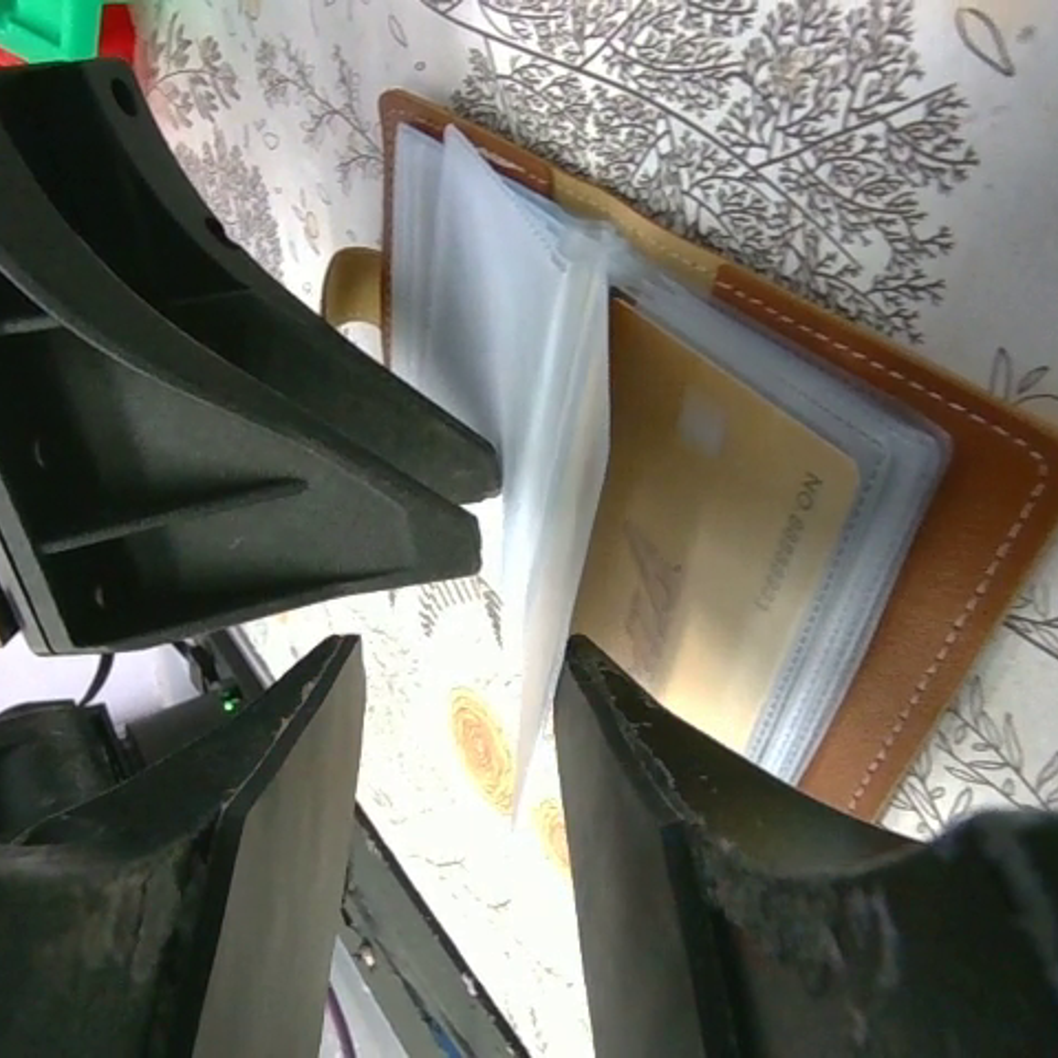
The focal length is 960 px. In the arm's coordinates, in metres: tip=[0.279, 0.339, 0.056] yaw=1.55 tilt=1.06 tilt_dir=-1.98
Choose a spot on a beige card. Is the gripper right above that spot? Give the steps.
Beige card: pixel (728, 497)
Spot straight below the gripper: (644, 585)
Error right in the image ≈ 0.015 m
Error up in the image ≈ 0.024 m
Image right, in the arm's axes = (cos(yaw), sin(yaw)) = (cos(1.55), sin(1.55)) = (0.021, 1.000)
Image up, in the arm's axes = (-sin(yaw), cos(yaw)) = (-1.000, 0.021)
Move = error right × image right + error up × image up = 0.015 × (0.021, 1.000) + 0.024 × (-1.000, 0.021) = (-0.024, 0.016) m
Goal = tip + move = (0.279, 0.339) + (-0.024, 0.016) = (0.255, 0.355) m
Distance to move = √((-0.024)² + 0.016²) = 0.029 m
Lined up (within 0.02 m)? 0.029 ≥ 0.02, so no
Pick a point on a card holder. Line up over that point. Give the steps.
Card holder: pixel (1012, 468)
Spot straight below the gripper: (644, 585)
Error right in the image ≈ 0.050 m
Error up in the image ≈ 0.041 m
Image right, in the arm's axes = (cos(yaw), sin(yaw)) = (cos(1.55), sin(1.55)) = (0.021, 1.000)
Image up, in the arm's axes = (-sin(yaw), cos(yaw)) = (-1.000, 0.021)
Move = error right × image right + error up × image up = 0.050 × (0.021, 1.000) + 0.041 × (-1.000, 0.021) = (-0.040, 0.051) m
Goal = tip + move = (0.279, 0.339) + (-0.040, 0.051) = (0.239, 0.390) m
Distance to move = √((-0.040)² + 0.051²) = 0.065 m
Already lined up (within 0.02 m)? 0.065 ≥ 0.02, so no
